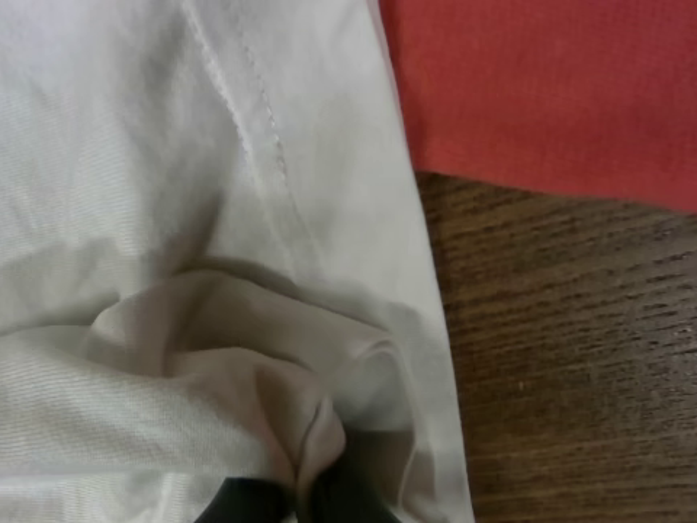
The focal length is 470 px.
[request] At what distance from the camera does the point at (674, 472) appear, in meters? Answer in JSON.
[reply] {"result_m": 0.090}
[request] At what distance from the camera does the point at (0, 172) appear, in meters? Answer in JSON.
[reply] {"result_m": 0.093}
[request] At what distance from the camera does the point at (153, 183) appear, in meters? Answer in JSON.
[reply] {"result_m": 0.085}
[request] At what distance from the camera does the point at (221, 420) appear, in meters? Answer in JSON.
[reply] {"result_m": 0.086}
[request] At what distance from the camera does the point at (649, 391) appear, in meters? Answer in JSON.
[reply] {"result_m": 0.087}
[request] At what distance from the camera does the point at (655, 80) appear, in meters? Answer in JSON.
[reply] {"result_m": 0.071}
